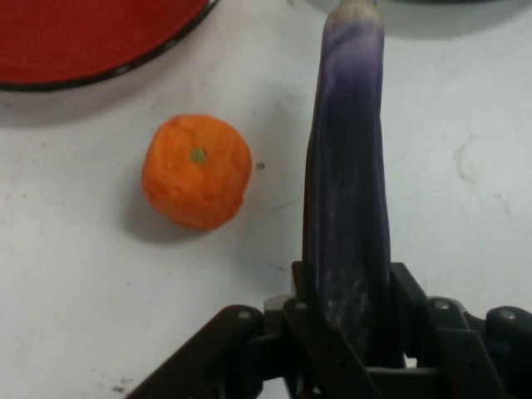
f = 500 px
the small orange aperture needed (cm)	6
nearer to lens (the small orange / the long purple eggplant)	long purple eggplant
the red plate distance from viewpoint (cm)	32
